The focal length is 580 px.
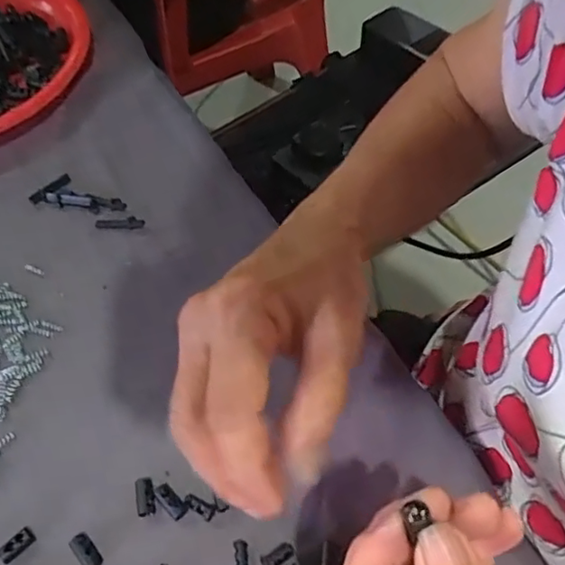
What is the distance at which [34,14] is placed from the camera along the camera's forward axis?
0.510 metres

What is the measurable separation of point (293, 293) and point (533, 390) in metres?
0.106

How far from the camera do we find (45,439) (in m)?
0.301

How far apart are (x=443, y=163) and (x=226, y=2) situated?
0.570 meters

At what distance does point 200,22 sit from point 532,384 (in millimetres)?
672

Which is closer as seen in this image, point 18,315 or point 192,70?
point 18,315

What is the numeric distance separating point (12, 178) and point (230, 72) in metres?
0.478

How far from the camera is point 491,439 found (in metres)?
0.306

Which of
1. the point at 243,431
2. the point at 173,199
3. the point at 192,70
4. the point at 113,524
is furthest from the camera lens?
the point at 192,70

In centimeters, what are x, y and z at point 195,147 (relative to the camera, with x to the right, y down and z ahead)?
(-6.7, -9.9, 43.9)

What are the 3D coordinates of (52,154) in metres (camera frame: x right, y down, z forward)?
(-0.168, -0.092, 0.416)

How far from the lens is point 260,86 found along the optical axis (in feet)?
3.740

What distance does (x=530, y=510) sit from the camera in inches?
10.91

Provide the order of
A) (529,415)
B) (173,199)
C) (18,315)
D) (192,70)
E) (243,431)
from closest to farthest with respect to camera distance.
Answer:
1. (243,431)
2. (529,415)
3. (18,315)
4. (173,199)
5. (192,70)

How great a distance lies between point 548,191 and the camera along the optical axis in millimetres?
262

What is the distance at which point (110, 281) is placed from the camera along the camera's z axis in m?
0.369

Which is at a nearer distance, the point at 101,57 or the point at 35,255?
the point at 35,255

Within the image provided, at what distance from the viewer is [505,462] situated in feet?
0.971

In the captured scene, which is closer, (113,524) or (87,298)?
(113,524)

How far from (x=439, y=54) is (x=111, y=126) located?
9.01 inches

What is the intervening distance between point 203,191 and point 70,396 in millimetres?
176

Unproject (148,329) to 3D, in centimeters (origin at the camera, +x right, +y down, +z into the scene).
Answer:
(-8.3, 2.9, 34.7)

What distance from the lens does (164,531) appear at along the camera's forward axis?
0.907 ft
